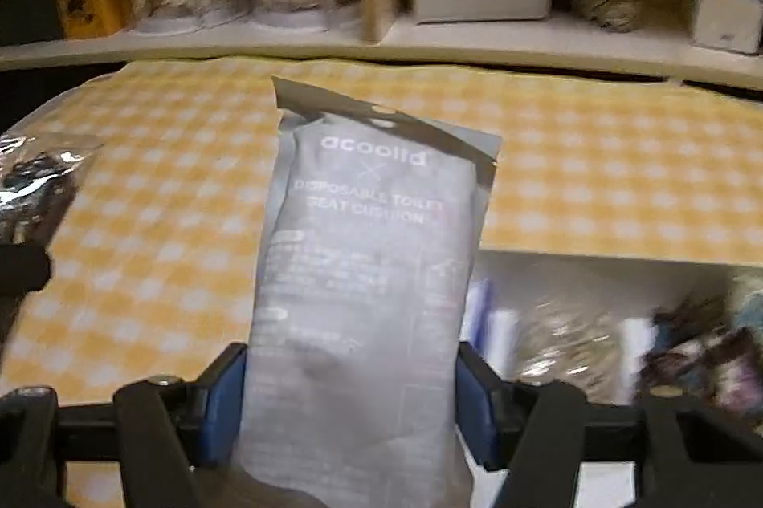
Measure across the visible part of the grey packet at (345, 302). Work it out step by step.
Actual span ≈ 4.7 cm
Edge pixels: (254, 294), (463, 314)
Apparent span = sqrt((463 - 254)^2 + (314 - 294)^2) = 210 px
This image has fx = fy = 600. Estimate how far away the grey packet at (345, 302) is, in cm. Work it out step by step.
Distance from the camera = focal length * actual span / apparent span = 600 * 4.7 / 210 = 13.4 cm
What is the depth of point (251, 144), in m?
0.571
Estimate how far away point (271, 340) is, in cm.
12.6
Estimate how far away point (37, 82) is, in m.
0.857
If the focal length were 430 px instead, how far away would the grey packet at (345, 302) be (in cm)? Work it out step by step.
Distance from the camera = focal length * actual span / apparent span = 430 * 4.7 / 210 = 9.6 cm
